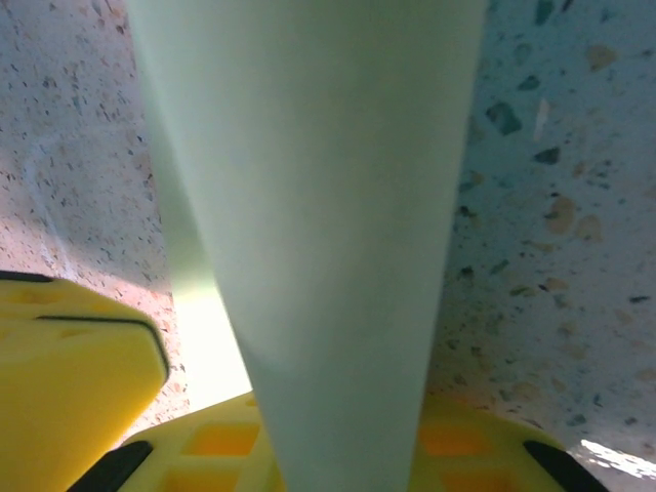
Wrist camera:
Input: Tell me the distance from the viewpoint to point x=155, y=287. In m, please.
Output: 0.12
Input: Tell me the distance from the viewpoint to point x=43, y=176. In m, please.
Output: 0.13
Input: Tell me the distance from the viewpoint to point x=176, y=412. In m, please.
Output: 0.16
Input: Tell me the distance from the viewpoint to point x=101, y=330. In m, please.
Output: 0.08
Input: Tell me the distance from the viewpoint to point x=637, y=22. In m, please.
Output: 0.04
Input: Tell me the distance from the viewpoint to point x=560, y=352. In m, please.
Output: 0.06
Input: What distance is there between point x=637, y=22 and point x=155, y=287, in m?
Output: 0.12
